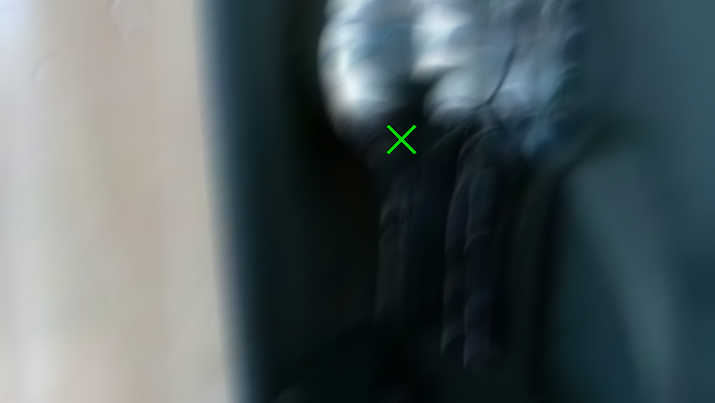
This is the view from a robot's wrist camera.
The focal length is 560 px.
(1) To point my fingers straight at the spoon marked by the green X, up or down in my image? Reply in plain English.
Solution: In the camera picture, the jaws need to travel toward the spoon marked by the green X by going up.
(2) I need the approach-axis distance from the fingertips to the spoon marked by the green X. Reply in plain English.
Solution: Only counting the approach direction, the spoon marked by the green X is forward of the fingertip plane by 0.6 centimeters.
